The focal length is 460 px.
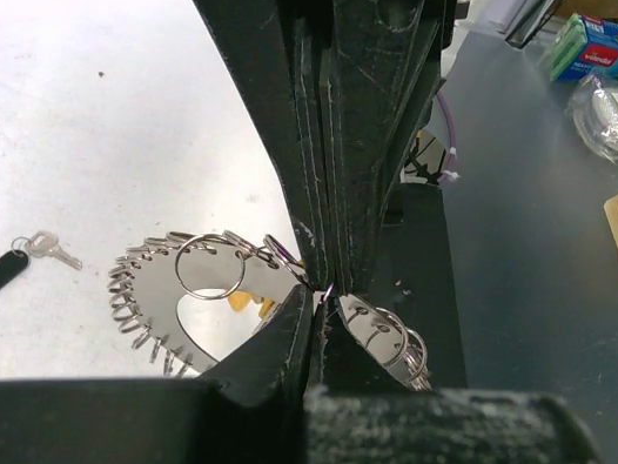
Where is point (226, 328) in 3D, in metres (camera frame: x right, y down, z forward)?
(-0.075, 0.088, 0.422)

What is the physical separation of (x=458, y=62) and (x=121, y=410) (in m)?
0.720

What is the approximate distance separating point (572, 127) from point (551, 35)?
195mm

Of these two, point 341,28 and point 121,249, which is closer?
point 341,28

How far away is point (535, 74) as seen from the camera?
0.686 meters

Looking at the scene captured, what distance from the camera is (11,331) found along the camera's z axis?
390 millimetres

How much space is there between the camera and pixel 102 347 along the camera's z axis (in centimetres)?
39.7

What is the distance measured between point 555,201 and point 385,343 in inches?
20.09

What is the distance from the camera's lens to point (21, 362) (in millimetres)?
380

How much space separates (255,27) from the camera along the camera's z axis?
0.094m

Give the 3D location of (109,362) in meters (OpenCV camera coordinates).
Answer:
(-0.168, 0.110, 0.392)

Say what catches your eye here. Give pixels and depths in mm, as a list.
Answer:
- black-tagged key (5,269): 409 mm

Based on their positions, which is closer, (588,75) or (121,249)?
(121,249)

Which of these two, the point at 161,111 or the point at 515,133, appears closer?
the point at 161,111

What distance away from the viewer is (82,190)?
0.461 metres

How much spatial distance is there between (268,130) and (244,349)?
50mm

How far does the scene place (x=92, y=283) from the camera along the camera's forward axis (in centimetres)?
42.1

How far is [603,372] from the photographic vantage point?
0.475m
